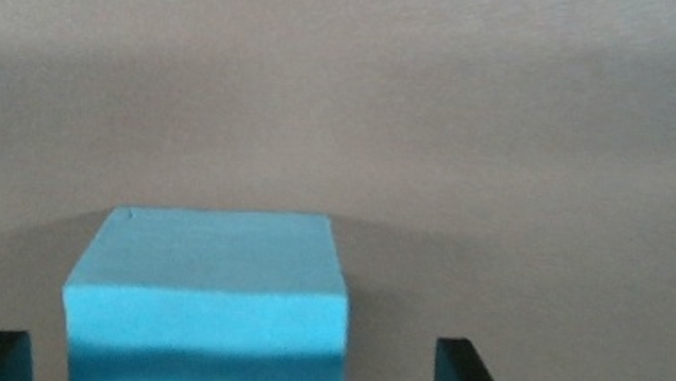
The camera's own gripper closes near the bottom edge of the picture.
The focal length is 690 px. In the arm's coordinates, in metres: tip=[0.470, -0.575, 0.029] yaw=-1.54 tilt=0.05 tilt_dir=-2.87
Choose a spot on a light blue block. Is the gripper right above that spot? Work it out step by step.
Light blue block: pixel (207, 318)
Going straight down, the gripper lands at: (235, 373)
Gap right in the picture ≈ -0.003 m
Gap up in the picture ≈ 0.026 m
Picture right, in the arm's axes = (cos(yaw), sin(yaw)) = (cos(-1.54), sin(-1.54)) = (0.031, -1.000)
Picture up, in the arm's axes = (-sin(yaw), cos(yaw)) = (1.000, 0.031)
Move = gap right × picture right + gap up × picture up = -0.003 × (0.031, -1.000) + 0.026 × (1.000, 0.031) = (0.026, 0.004) m
Goal = tip + move = (0.470, -0.575) + (0.026, 0.004) = (0.496, -0.571) m
Distance to move = √(0.026² + 0.004²) = 0.026 m
Lined up (within 0.02 m)? 0.026 ≥ 0.02, so no
